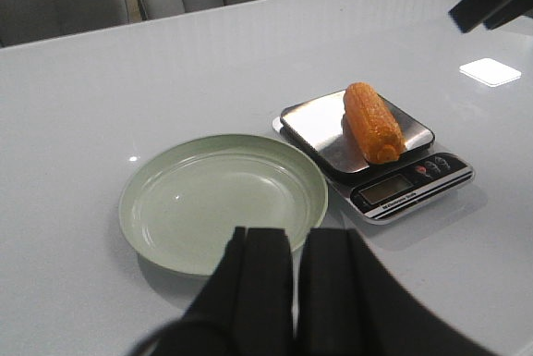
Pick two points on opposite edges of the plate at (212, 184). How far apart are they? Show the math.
Physical span: about 19.3 cm
Edge pixels: (122, 230), (320, 173)
Apparent span = sqrt((320 - 122)^2 + (230 - 173)^2) = 206 px
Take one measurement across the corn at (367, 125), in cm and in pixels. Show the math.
Physical span: about 4.3 cm
Edge pixels: (353, 132), (391, 114)
Apparent span = sqrt((391 - 353)^2 + (132 - 114)^2) = 42 px
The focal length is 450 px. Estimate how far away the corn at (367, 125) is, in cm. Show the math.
Distance = focal length * physical span / apparent span = 450 * 4.3 / 42 = 46.1 cm
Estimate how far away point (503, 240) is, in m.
0.433
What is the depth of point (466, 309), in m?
0.374
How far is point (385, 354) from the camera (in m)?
0.067
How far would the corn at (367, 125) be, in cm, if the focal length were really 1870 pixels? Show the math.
Distance = focal length * physical span / apparent span = 1870 * 4.3 / 42 = 191.5 cm
